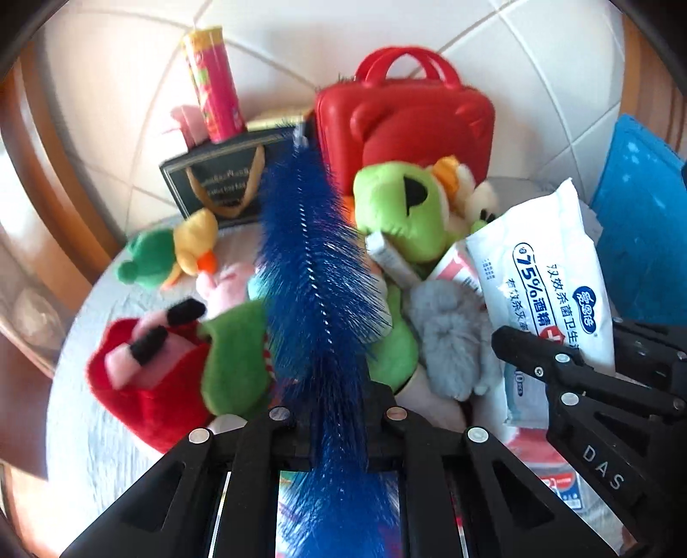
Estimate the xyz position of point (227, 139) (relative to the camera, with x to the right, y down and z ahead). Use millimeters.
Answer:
(-184, -254, 357)

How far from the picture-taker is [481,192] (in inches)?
9.26

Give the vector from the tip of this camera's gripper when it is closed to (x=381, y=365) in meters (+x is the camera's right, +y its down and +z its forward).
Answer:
(0.033, 0.020, 0.064)

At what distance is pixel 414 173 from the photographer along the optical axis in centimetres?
23.8

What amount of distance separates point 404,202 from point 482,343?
0.137 meters

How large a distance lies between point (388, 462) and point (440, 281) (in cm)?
16.4

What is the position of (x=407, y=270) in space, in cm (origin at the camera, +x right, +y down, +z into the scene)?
(6.2, -2.0, 23.1)

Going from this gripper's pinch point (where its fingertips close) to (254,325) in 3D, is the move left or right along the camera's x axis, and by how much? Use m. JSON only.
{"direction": "left", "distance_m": 0.061}

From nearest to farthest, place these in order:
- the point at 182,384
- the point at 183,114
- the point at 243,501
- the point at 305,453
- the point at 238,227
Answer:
1. the point at 243,501
2. the point at 305,453
3. the point at 182,384
4. the point at 183,114
5. the point at 238,227

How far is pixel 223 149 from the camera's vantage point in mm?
360

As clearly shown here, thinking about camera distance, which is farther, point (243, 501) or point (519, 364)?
point (519, 364)

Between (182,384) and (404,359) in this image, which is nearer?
(182,384)

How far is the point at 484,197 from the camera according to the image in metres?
0.234

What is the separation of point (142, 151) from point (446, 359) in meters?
0.705

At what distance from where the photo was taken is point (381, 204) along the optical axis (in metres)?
0.226

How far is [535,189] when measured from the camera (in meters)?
0.500

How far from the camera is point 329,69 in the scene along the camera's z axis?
36.2 cm

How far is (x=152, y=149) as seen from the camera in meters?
0.430

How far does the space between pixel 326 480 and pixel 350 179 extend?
390 mm

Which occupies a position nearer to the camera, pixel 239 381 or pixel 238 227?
pixel 239 381

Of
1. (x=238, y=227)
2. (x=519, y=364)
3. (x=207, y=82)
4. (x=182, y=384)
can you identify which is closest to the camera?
(x=519, y=364)

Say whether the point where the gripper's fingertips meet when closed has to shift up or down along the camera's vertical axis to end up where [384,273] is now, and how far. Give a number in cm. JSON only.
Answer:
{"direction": "up", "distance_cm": 5.2}

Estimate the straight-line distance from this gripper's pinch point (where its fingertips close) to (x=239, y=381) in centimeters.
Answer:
8.6

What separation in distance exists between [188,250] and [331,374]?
38.3 cm

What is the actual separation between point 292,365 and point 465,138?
0.409 metres

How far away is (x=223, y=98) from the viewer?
0.302 m

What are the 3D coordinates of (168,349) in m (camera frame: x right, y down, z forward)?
(-0.108, 0.036, 0.141)
